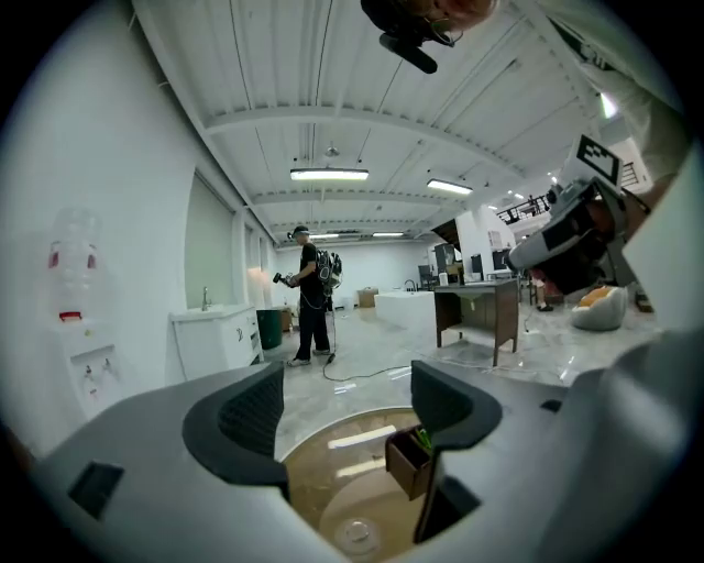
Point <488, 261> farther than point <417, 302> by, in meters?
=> 1.06 meters
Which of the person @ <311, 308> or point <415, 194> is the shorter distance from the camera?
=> the person @ <311, 308>
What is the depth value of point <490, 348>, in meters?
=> 1.56 meters
